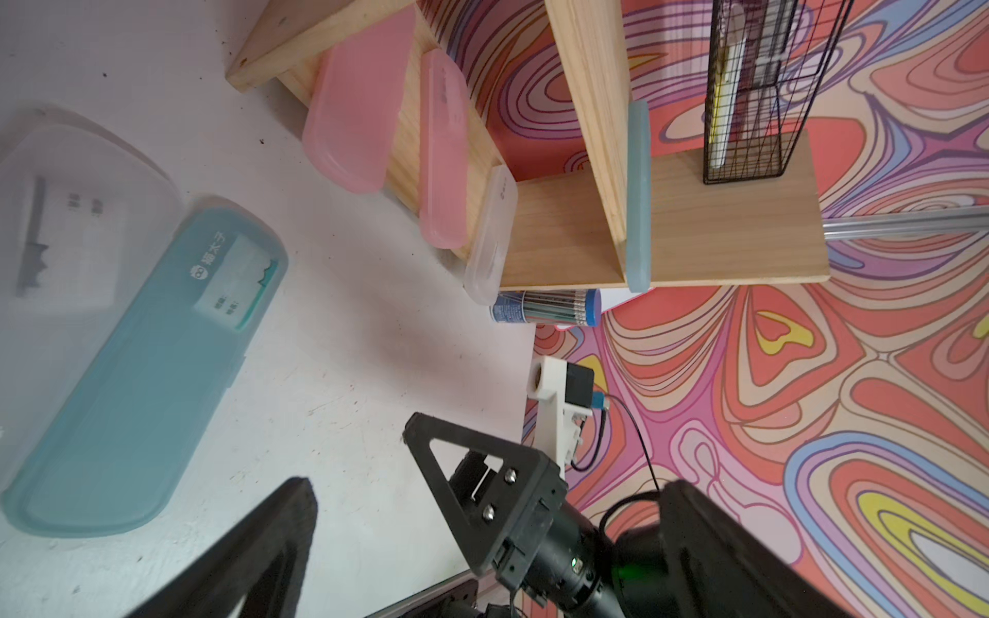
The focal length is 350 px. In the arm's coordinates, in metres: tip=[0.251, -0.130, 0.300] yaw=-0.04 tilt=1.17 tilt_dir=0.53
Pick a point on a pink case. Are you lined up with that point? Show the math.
Pink case: pixel (348, 134)
Going straight down, the gripper lands at: (112, 400)
Error right in the image ≈ 0.112 m
Error up in the image ≈ 0.197 m
Image right, in the arm's axes = (cos(yaw), sin(yaw)) = (cos(-0.04), sin(-0.04)) = (0.999, -0.040)
Image up, in the arm's axes = (-sin(yaw), cos(yaw)) = (0.040, 0.999)
Move = error right * image right + error up * image up = 0.112 * (0.999, -0.040) + 0.197 * (0.040, 0.999) = (0.120, 0.192) m
Goal = tip + move = (0.251, -0.130) + (0.120, 0.192) = (0.371, 0.062) m
Distance to move = sqrt(0.120^2 + 0.192^2) = 0.226 m
Lined up (within 0.02 m)? 0.226 >= 0.02, so no
